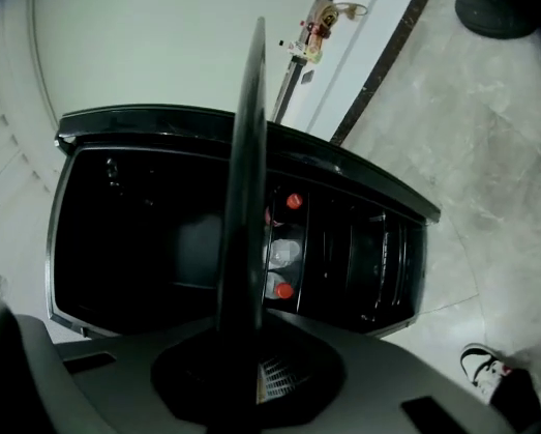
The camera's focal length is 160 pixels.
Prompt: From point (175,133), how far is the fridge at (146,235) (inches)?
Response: 15 inches

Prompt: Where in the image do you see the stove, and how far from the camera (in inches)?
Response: no stove in this image

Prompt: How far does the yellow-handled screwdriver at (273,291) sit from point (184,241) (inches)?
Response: not in the image

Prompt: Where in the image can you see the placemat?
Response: no placemat in view

